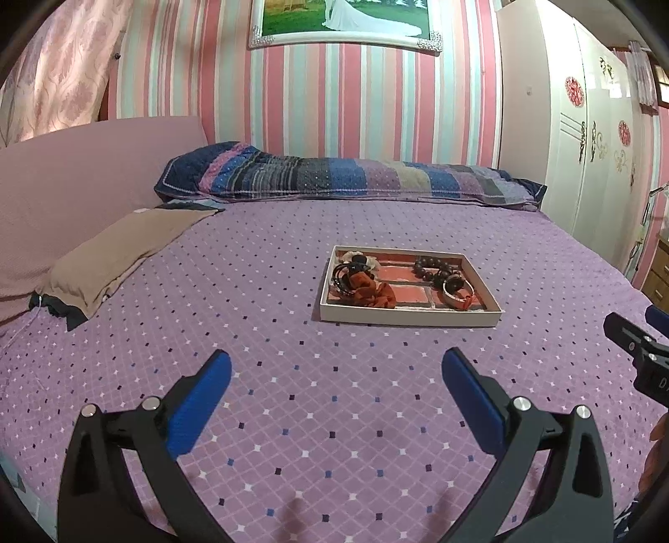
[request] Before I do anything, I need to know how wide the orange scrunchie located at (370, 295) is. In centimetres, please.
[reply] around 5.0 cm
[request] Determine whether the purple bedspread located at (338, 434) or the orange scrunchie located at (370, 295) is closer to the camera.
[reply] the purple bedspread
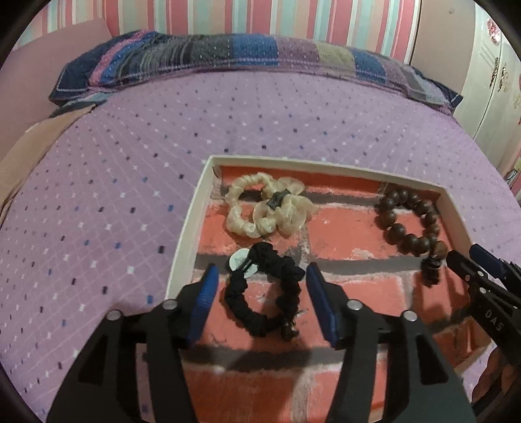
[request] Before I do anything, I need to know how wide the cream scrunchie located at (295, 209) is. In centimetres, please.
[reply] around 7.7 cm
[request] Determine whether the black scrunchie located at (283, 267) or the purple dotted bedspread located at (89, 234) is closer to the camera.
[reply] the black scrunchie
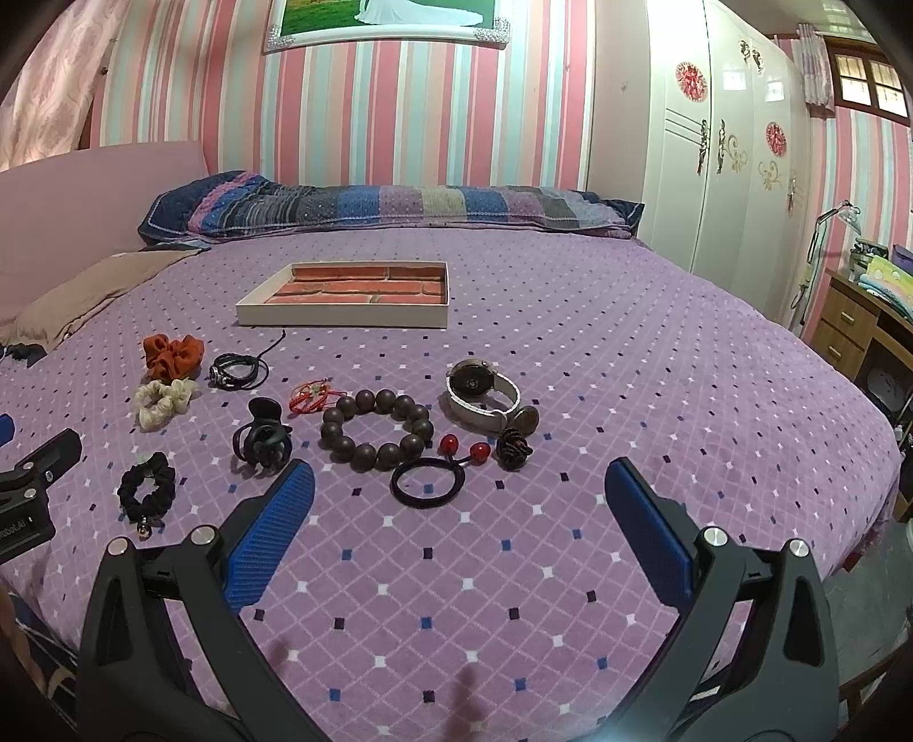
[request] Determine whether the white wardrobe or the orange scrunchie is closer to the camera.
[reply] the orange scrunchie
